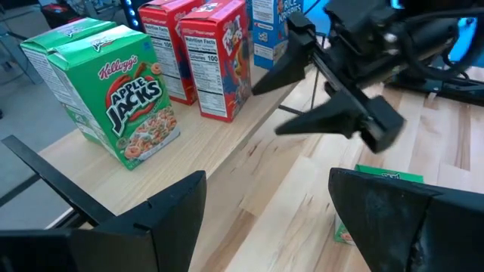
In camera coordinates, the blue box @ (273, 42) has a depth of 0.351 meters.
Along the tool axis, the green cereal box @ (88, 26) sits beyond the tool tip by 0.155 meters.
The sideways correction needed to align the end effector with the red cereal box @ (162, 12) is 0.097 meters left.
In the gripper's frame, the red cereal box @ (162, 12)'s up/down displacement from the approach line is 0.093 meters up.
Counting only the direction the gripper points, the red cereal box @ (162, 12) is ahead of the jaw tips by 0.189 meters.
The gripper is lined up with the green cereal box @ (88, 26) once it moves 0.159 meters left and 0.076 meters up.
In the gripper's frame, the blue box @ (273, 42) sits relative to its pointing line, up or down, at 0.065 meters up.
Laterally, the blue box @ (273, 42) lies away from the gripper tips by 0.031 meters right.
